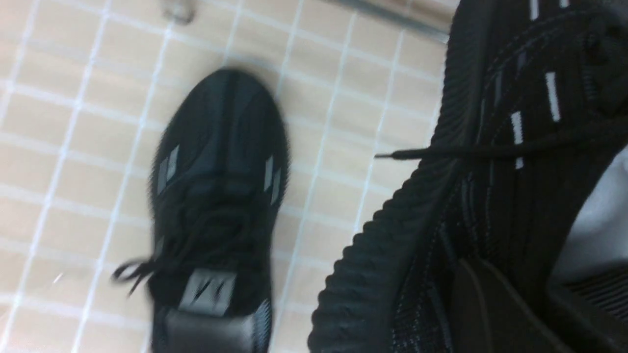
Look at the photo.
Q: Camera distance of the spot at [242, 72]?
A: About 13.2 inches.
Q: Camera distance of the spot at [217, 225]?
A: About 11.0 inches.
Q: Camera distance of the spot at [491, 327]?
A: About 3.4 inches.
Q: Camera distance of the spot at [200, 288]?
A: About 10.0 inches.
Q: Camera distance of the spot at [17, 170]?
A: About 13.1 inches.
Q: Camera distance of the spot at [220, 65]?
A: About 14.5 inches.
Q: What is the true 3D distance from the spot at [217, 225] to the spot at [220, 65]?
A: About 6.1 inches.
